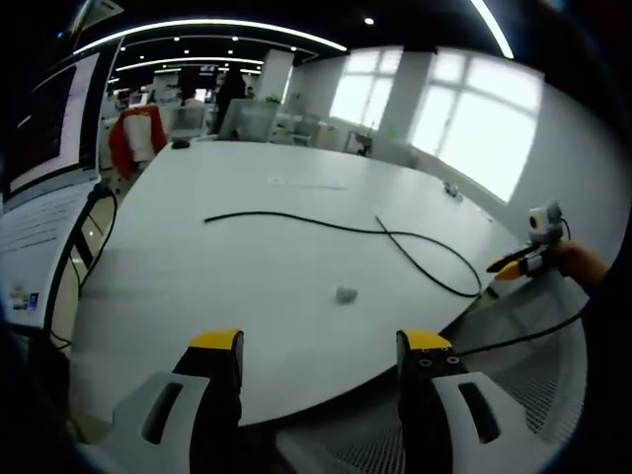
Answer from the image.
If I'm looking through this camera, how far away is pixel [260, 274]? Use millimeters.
331 mm
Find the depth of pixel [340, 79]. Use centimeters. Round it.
334 cm
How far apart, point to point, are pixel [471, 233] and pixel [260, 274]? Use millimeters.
940 mm
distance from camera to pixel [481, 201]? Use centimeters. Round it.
177 cm
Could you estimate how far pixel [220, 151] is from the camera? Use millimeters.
800 mm
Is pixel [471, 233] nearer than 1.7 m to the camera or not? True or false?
True
